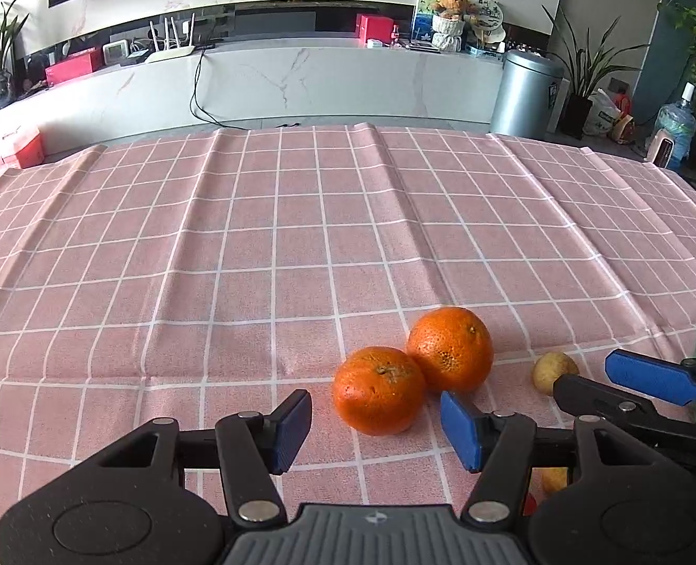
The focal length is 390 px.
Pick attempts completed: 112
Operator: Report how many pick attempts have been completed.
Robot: 112 pick attempts
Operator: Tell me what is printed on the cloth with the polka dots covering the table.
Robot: No polka dots; it has white grid lines
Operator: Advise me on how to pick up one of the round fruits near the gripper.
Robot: Grip it gently around its sides to avoid bruising
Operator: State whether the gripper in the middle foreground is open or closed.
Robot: Open
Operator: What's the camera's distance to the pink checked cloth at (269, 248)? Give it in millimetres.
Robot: roughly 281 millimetres
